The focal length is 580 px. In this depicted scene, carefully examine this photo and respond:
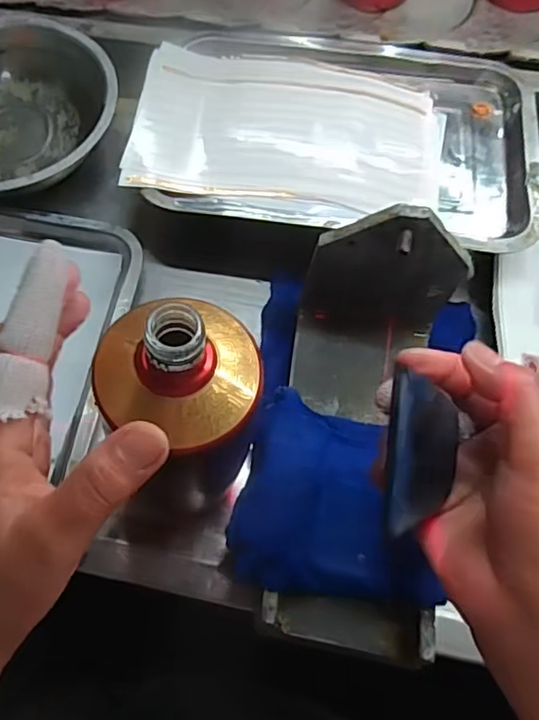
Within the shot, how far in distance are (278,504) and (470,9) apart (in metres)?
0.535

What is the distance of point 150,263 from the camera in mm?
508

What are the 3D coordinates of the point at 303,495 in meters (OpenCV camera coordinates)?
(0.017, 0.087, 0.378)

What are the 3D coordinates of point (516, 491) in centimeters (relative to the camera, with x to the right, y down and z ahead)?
(9.4, 5.3, 25.2)

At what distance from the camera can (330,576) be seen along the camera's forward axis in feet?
1.202

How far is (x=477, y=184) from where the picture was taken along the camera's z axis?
0.503m

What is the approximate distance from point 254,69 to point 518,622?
1.525ft

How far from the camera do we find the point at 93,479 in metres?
0.196

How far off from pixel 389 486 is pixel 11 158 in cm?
45.1

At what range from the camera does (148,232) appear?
50.6 cm

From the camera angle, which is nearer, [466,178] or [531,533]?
[531,533]

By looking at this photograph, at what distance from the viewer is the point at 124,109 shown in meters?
0.496

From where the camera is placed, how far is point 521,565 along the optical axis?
0.247 metres

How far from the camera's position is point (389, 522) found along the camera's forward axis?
267 millimetres

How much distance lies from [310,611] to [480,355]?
0.196 meters

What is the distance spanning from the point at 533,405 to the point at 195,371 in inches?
5.34

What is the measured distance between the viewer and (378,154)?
1.638 feet

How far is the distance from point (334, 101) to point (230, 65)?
9.6cm

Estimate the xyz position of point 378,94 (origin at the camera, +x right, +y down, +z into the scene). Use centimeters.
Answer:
(8.5, -22.4, 53.4)
